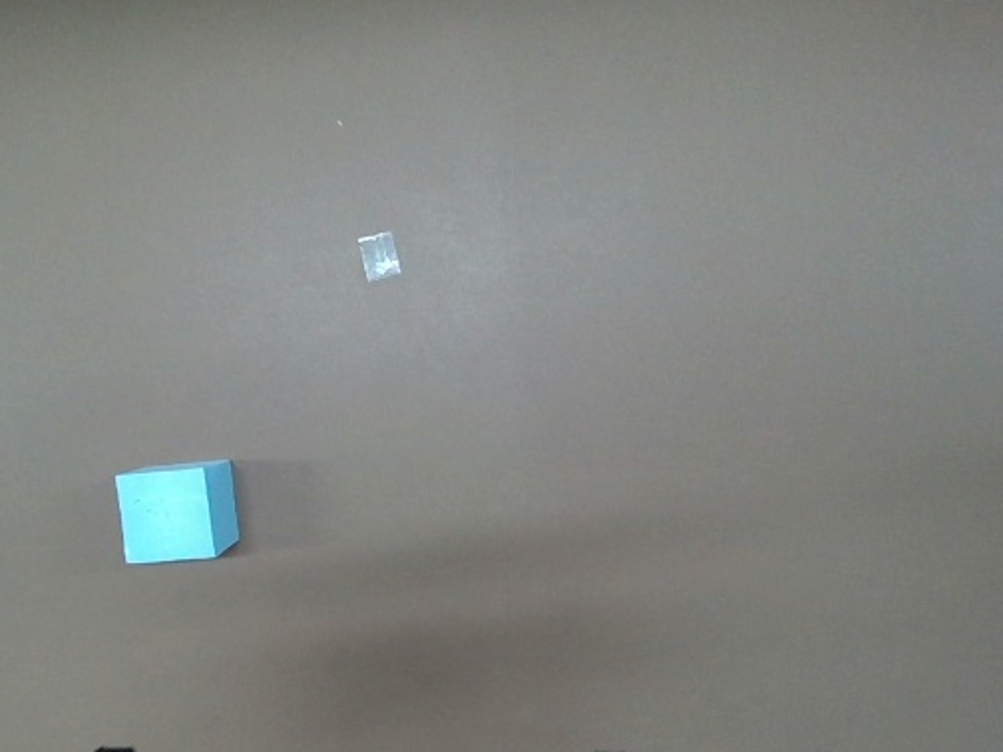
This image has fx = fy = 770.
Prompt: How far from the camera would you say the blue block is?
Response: 50.5 cm

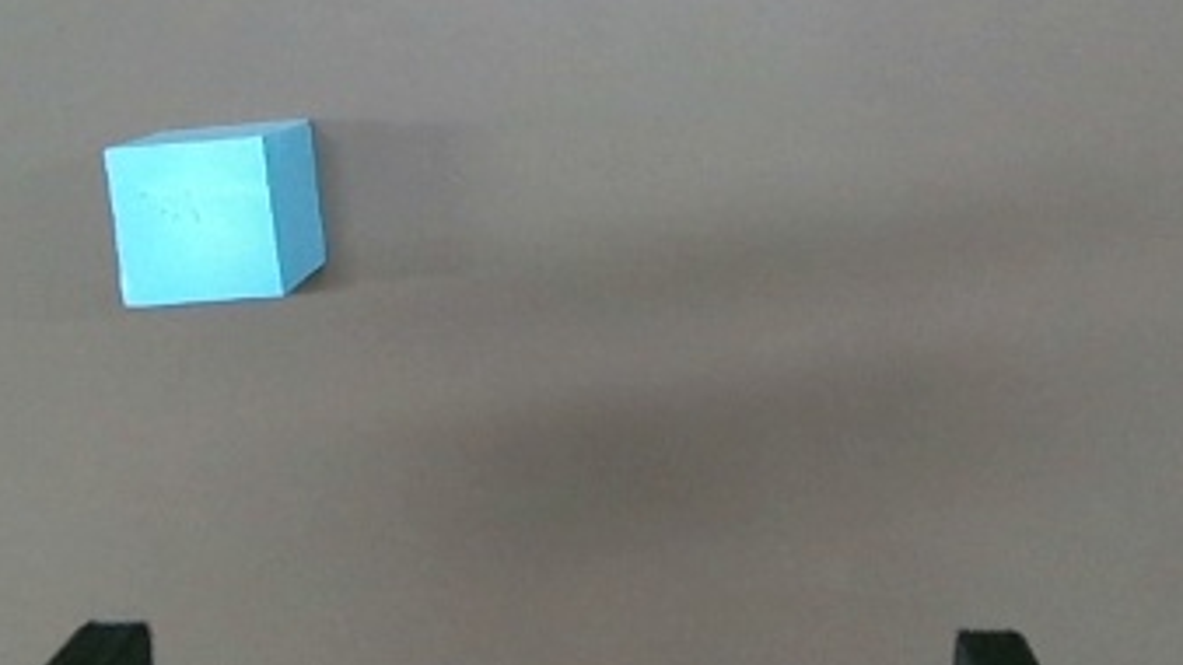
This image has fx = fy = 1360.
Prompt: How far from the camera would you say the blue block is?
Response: 49.6 cm

